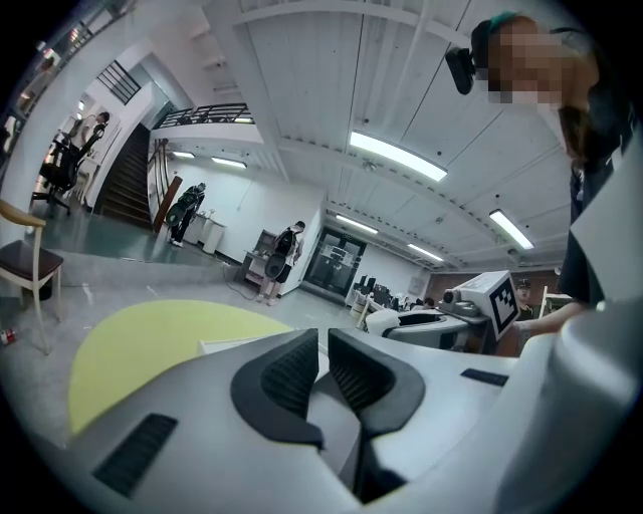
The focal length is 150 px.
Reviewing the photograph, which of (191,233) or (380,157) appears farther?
(191,233)

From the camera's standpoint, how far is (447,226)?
2.839 m

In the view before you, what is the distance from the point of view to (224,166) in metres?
3.570

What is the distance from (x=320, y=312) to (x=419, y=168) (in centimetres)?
335.6

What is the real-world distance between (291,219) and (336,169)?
1.475 meters

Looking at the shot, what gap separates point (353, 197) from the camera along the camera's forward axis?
11.787 feet

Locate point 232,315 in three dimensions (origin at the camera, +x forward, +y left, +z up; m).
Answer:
(0.461, 0.307, -0.205)

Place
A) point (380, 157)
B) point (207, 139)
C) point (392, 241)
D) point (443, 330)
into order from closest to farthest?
1. point (443, 330)
2. point (380, 157)
3. point (207, 139)
4. point (392, 241)

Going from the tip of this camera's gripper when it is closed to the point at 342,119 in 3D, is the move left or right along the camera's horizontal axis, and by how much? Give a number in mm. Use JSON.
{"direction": "right", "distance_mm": 270}

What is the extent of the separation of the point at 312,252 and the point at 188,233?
339.5cm

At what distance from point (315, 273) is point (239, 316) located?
4107mm

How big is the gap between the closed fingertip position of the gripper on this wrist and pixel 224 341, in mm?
223

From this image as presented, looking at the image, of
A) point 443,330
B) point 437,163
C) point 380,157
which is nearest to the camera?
point 443,330

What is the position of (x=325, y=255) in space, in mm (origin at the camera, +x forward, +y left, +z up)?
(4590, -106, 34)

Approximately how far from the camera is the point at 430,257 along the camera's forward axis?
4.179 meters

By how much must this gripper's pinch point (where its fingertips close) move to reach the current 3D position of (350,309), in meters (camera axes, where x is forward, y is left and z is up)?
(4.480, -0.893, -1.626)

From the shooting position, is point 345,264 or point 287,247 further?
point 345,264

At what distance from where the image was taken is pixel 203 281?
210.8cm

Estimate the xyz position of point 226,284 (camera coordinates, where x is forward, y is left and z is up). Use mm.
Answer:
(2594, 1808, -535)

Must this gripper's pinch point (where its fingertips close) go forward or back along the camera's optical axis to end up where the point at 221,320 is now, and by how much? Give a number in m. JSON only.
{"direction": "forward", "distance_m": 0.287}

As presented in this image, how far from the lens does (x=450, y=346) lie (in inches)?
4.59

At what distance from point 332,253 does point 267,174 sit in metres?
2.877

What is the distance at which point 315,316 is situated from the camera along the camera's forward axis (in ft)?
10.219

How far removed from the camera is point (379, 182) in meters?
2.630

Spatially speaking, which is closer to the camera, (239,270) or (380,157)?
(380,157)

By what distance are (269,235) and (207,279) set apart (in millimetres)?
1579

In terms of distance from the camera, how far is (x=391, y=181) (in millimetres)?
2192
